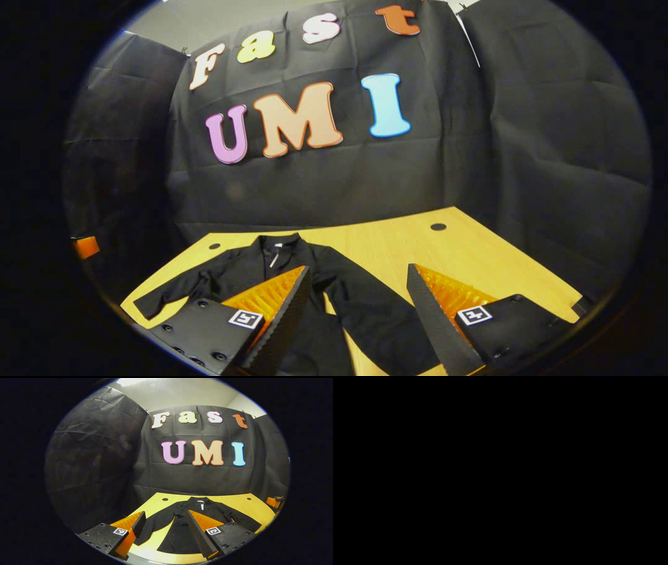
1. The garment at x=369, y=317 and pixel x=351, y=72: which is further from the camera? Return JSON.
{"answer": "pixel x=351, y=72"}
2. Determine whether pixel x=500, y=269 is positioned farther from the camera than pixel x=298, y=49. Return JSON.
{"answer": false}
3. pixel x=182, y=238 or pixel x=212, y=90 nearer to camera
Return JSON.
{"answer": "pixel x=212, y=90"}
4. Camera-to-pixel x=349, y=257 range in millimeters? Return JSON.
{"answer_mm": 513}
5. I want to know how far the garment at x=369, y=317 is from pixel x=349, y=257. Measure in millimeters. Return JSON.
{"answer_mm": 237}
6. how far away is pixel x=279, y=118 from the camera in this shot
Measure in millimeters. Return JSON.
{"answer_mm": 806}
